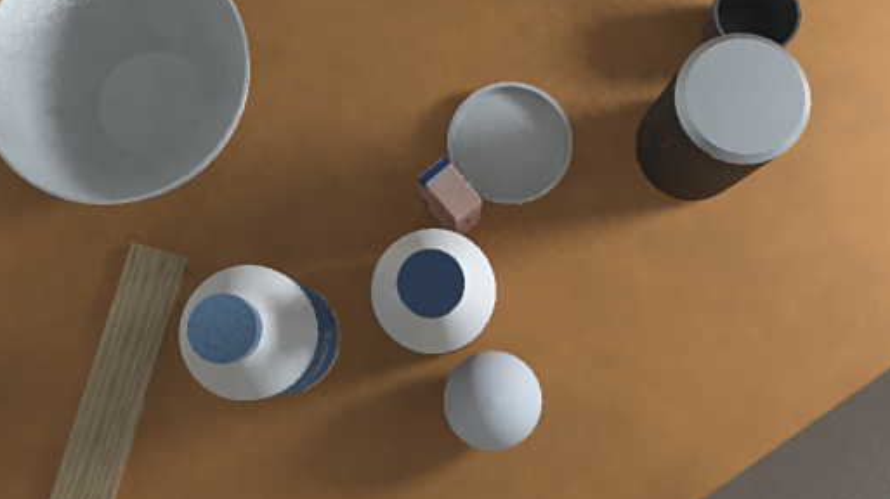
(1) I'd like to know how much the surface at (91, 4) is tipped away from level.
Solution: 60°
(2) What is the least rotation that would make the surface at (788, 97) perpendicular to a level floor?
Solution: 90°
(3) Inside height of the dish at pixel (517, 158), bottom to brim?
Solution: 9 millimetres
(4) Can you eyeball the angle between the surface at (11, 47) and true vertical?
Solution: 21°
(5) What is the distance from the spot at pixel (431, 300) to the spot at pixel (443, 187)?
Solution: 98 millimetres
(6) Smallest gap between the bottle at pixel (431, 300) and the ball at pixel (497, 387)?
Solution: 6 millimetres
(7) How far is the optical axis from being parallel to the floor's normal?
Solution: 6°
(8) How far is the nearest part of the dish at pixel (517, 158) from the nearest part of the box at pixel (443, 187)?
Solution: 7 millimetres
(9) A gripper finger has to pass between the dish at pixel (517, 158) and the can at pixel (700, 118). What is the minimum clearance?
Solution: 38 millimetres
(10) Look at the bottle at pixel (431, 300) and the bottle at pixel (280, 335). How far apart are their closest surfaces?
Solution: 29 millimetres
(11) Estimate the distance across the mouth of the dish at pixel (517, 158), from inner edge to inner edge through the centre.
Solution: 69 millimetres
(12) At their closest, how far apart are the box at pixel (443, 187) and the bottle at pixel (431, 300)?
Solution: 9 millimetres
